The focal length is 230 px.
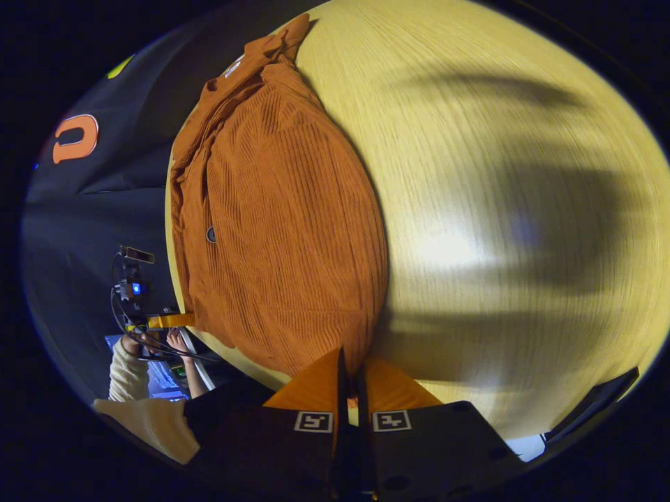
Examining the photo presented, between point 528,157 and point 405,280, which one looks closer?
point 528,157

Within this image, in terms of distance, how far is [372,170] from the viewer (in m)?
0.120

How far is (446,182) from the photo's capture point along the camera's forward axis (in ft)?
0.311

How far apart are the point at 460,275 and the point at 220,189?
0.775 ft

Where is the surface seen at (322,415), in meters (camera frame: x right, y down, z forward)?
(-0.006, 0.067, 0.060)

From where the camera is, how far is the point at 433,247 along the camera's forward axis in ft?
0.339

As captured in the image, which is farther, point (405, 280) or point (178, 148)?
point (178, 148)

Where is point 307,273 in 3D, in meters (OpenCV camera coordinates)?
(-0.019, 0.017, 0.149)

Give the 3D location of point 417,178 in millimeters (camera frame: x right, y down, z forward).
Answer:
(42, -43, 104)

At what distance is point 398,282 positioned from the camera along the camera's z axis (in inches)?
4.64

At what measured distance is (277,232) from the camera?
0.165 meters

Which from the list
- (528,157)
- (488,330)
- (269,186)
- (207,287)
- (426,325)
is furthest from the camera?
(207,287)

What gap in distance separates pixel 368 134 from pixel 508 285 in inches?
4.79

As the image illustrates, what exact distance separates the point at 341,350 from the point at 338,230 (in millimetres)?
84

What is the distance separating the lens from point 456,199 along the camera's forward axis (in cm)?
9.3

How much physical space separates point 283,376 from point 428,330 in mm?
186

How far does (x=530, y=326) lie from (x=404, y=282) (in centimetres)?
7.5

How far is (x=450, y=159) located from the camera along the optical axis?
0.091 meters

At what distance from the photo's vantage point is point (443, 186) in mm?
96

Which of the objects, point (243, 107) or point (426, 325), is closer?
point (426, 325)

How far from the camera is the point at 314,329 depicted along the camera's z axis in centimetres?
14.8

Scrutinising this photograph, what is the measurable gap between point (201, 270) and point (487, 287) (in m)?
0.345

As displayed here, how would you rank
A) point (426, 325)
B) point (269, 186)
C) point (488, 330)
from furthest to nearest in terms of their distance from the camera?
point (269, 186)
point (426, 325)
point (488, 330)
